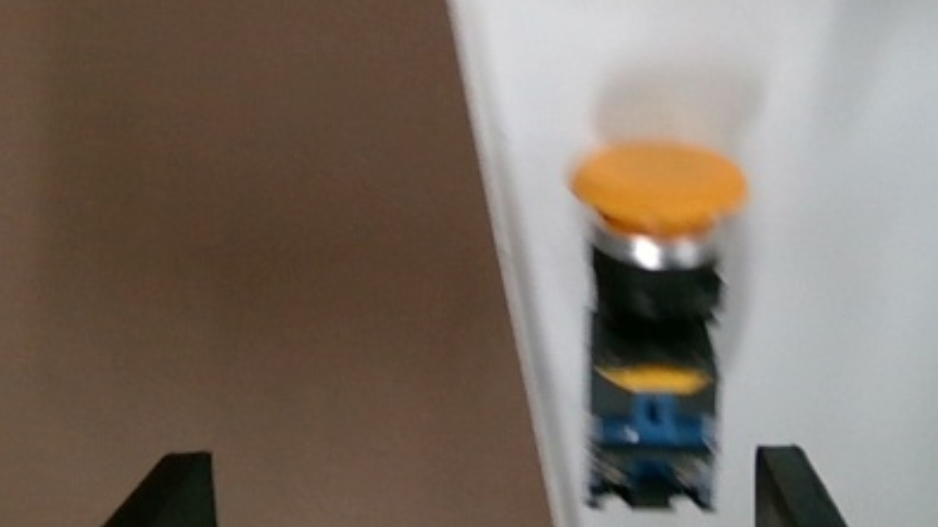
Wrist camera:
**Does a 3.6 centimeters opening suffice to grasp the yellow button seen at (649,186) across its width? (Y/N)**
Y

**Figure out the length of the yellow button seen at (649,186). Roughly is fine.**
5 centimeters

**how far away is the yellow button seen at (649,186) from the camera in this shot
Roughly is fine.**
25 centimeters

